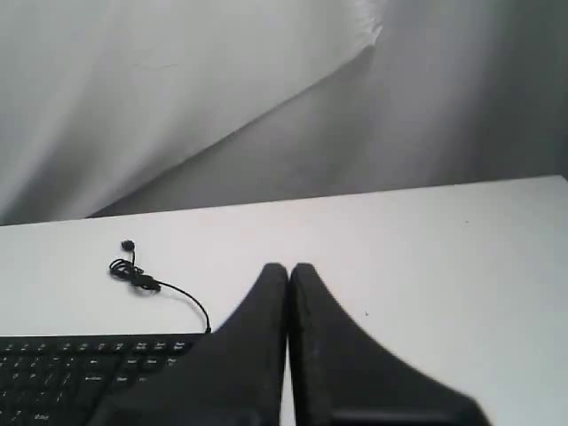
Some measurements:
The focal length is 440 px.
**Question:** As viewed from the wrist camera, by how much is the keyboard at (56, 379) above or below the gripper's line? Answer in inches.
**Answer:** 8.6 inches down

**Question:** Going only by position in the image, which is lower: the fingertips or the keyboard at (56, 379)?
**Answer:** The keyboard at (56, 379)

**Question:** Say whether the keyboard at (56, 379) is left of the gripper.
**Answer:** Yes

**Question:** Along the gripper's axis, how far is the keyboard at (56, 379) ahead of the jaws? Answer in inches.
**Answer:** 8.4 inches

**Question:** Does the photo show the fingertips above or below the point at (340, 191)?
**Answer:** Below

